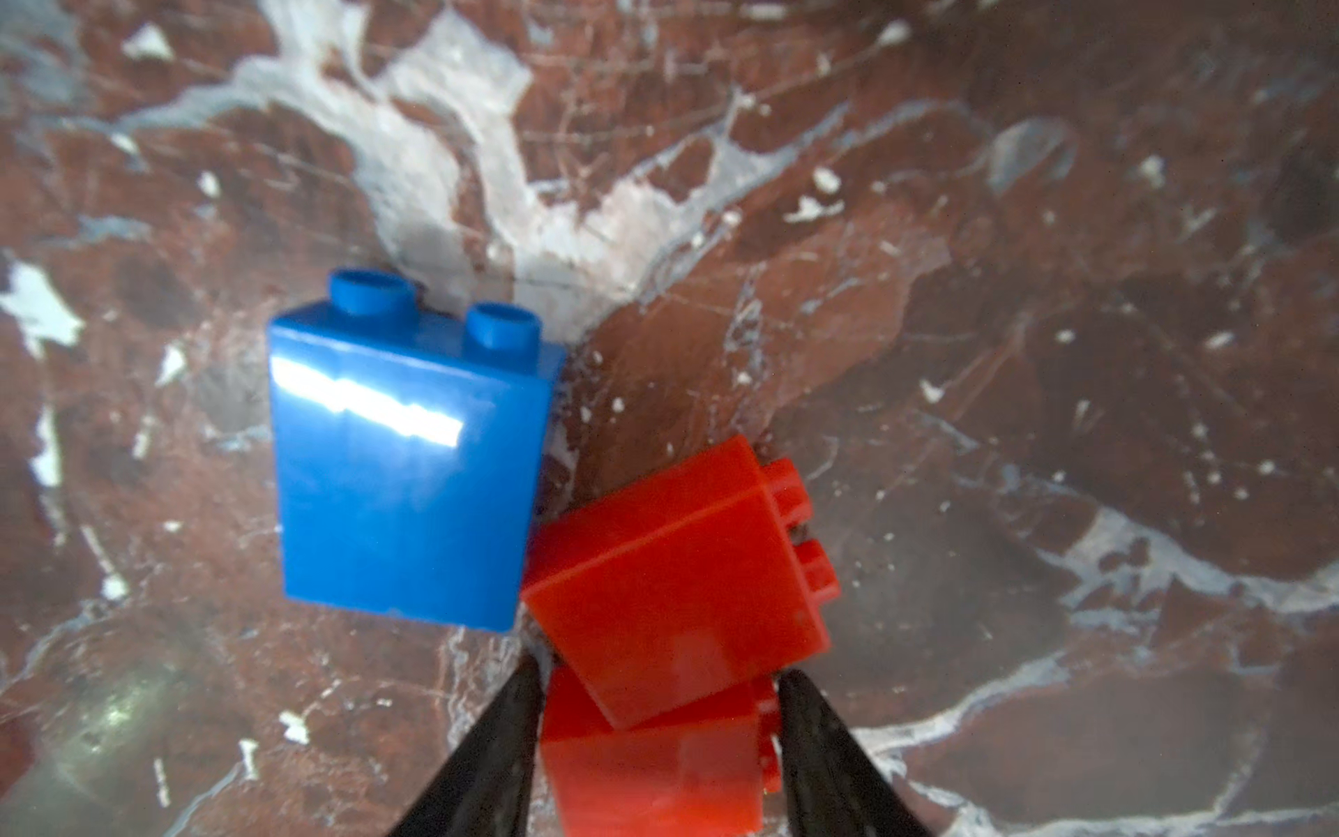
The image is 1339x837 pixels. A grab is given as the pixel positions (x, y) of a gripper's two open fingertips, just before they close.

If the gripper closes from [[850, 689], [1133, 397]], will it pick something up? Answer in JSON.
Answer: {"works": false, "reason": "misses"}

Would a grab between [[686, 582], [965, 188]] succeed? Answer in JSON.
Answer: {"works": false, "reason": "finger_hits_object"}

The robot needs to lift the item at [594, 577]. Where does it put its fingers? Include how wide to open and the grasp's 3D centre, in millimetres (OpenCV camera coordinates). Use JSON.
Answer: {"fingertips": [[377, 644], [578, 154]], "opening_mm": 84, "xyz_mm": [-30, 4, 71]}

